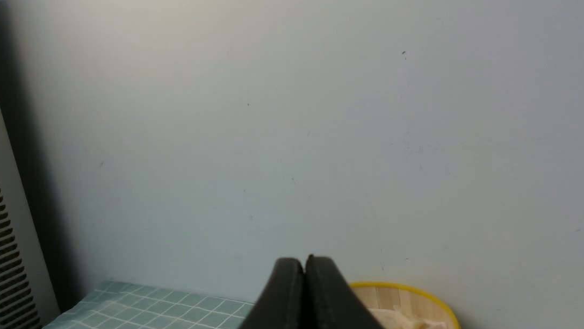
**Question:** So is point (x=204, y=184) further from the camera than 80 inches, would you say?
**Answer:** No

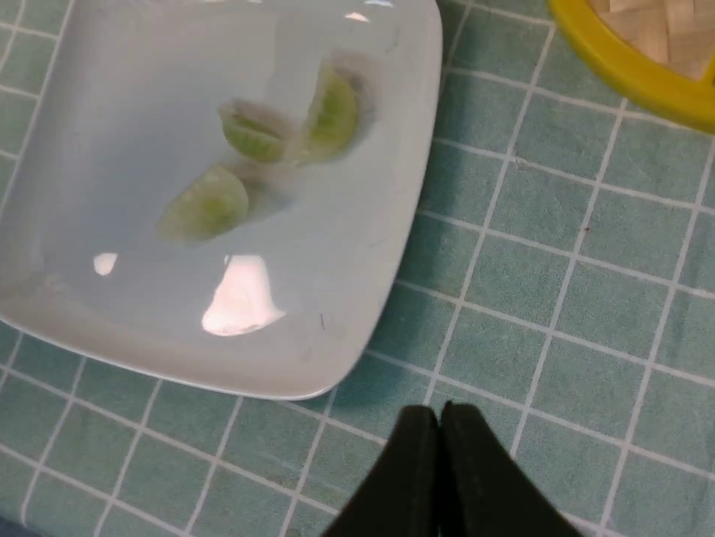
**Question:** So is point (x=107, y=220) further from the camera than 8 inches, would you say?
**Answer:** Yes

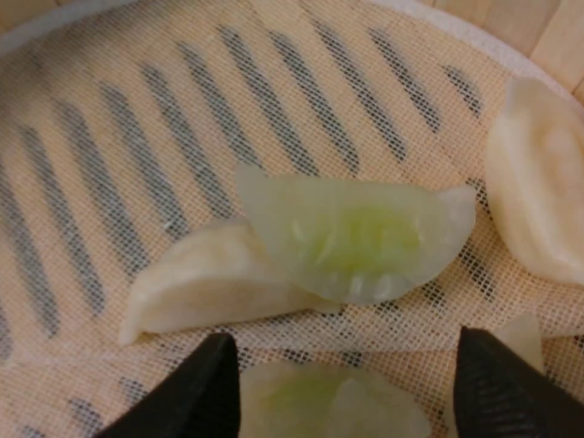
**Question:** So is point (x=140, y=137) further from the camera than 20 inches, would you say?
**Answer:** No

